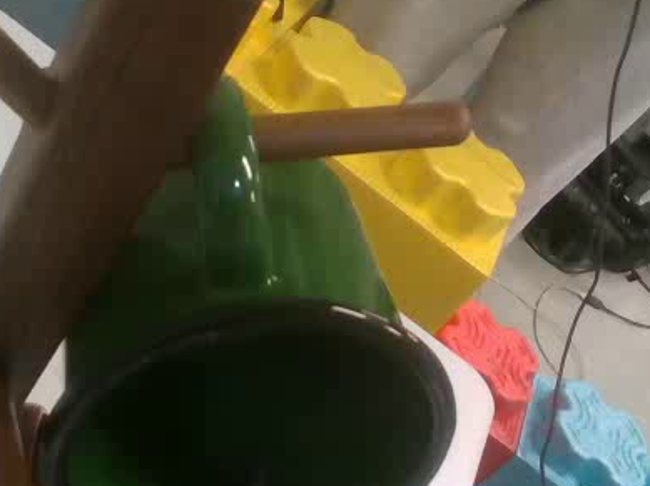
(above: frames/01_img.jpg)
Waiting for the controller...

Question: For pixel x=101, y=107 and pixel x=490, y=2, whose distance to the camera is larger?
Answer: pixel x=490, y=2

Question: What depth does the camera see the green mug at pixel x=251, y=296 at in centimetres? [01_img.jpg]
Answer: 20.0 cm

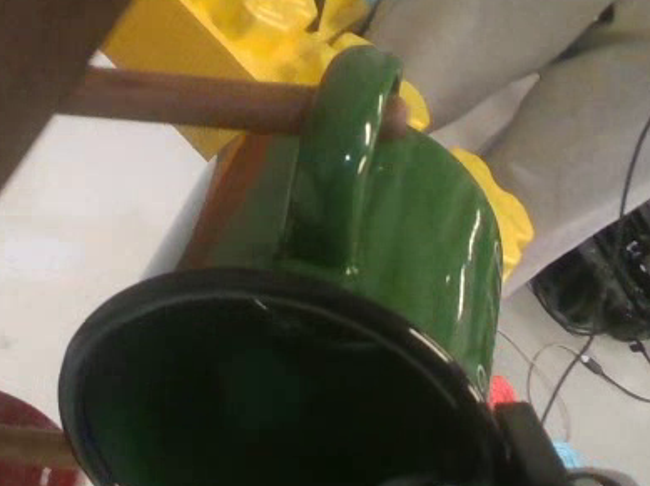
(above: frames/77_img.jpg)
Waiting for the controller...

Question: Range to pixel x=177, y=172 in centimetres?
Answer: 64.1 cm

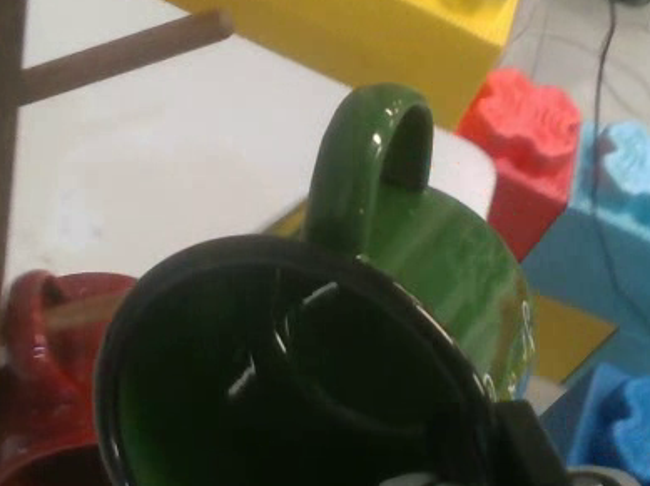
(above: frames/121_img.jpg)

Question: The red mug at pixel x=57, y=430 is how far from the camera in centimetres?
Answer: 39.7 cm

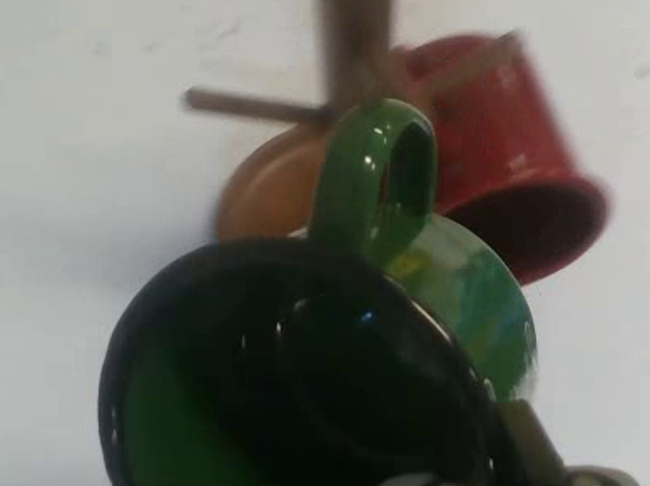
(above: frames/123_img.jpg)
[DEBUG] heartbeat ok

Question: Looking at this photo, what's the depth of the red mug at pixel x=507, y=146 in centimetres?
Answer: 43.1 cm

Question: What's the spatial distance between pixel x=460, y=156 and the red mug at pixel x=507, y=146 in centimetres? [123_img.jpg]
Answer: 2.0 cm

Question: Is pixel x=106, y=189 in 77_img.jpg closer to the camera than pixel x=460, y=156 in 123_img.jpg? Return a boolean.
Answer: false

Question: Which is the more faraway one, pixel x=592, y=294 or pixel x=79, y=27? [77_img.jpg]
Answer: pixel x=592, y=294

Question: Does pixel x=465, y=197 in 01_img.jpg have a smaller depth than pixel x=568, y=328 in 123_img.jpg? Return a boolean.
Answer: false

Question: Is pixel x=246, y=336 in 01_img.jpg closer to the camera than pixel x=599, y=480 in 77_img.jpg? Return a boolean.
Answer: false

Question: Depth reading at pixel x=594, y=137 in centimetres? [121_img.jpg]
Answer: 120.3 cm

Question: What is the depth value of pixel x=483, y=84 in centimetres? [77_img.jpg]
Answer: 101.4 cm

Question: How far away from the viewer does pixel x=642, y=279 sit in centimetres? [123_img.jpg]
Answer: 54.0 cm

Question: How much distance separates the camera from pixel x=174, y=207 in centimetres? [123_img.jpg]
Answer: 55.9 cm

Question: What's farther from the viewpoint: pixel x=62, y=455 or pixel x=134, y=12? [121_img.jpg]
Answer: pixel x=134, y=12

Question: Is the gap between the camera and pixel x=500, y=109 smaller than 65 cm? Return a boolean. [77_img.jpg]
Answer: false

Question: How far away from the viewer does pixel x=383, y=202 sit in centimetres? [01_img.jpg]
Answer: 95.6 cm

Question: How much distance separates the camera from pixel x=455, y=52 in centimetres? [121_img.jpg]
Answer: 103.4 cm

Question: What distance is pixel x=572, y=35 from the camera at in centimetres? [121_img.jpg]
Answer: 185.4 cm

